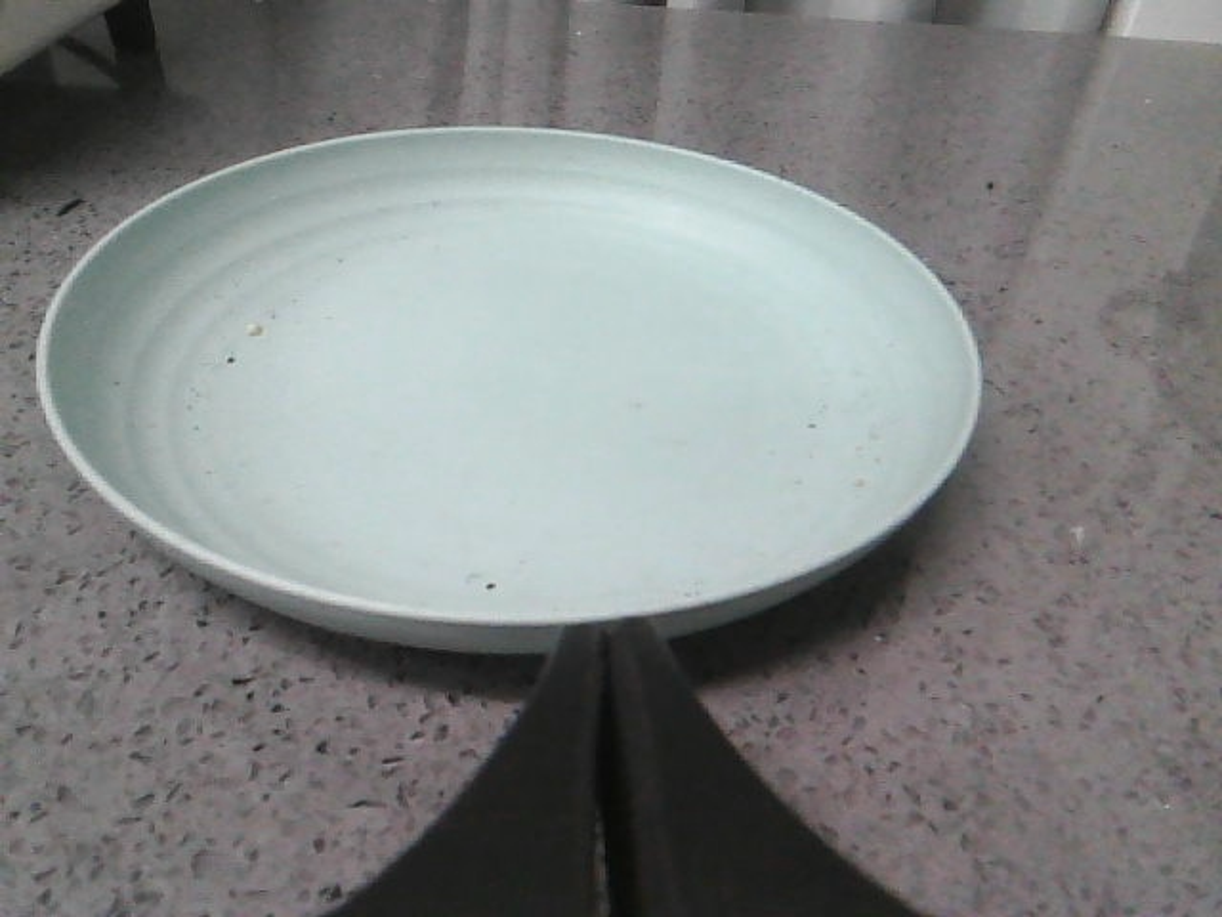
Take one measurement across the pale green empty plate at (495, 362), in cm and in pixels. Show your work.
True size ~ 18.4 cm
Edge pixels: (39, 390), (982, 390)
Apparent size = 982 - 39 = 943 px
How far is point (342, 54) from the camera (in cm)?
43.3
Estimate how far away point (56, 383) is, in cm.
18.2
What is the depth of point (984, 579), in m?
0.193
